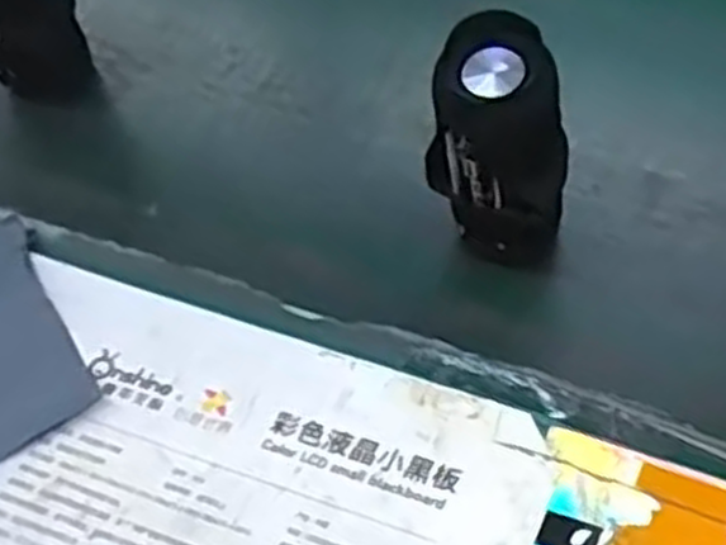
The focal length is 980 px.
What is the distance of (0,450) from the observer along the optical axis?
1.822ft

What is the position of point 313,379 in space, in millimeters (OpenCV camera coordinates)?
(-26, 60, 557)

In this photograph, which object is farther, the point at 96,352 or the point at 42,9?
the point at 42,9

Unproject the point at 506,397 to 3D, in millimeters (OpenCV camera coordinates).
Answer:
(79, 69, 533)

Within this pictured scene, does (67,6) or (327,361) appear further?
(67,6)

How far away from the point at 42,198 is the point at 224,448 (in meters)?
0.241

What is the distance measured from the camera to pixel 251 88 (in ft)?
2.438

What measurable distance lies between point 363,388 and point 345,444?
34 mm

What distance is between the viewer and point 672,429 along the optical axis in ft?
1.629

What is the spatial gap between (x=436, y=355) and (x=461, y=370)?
0.058 feet

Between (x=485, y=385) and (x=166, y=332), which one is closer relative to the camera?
(x=485, y=385)

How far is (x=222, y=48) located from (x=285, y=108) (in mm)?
74

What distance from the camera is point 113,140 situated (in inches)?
28.54

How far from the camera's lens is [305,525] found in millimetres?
504

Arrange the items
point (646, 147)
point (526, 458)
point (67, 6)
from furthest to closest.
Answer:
point (67, 6) > point (646, 147) > point (526, 458)

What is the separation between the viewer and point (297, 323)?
0.583m

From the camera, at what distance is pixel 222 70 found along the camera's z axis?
0.749 m

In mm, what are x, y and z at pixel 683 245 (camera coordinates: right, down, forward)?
(202, -17, 598)

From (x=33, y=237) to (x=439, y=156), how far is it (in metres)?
0.262

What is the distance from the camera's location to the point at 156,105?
2.424 ft

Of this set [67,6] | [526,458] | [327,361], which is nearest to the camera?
[526,458]

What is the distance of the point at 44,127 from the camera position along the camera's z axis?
0.739 meters

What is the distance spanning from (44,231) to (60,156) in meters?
0.092
